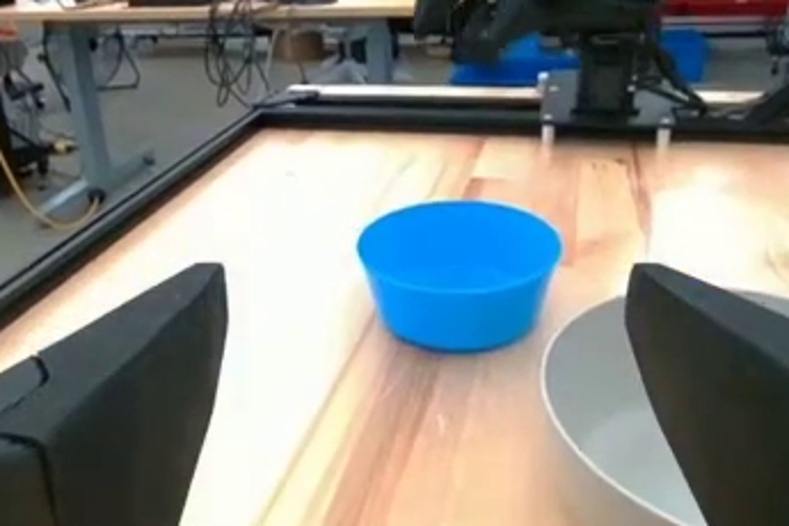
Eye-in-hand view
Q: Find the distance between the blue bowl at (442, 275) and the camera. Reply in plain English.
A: About 19.0 inches from the camera.
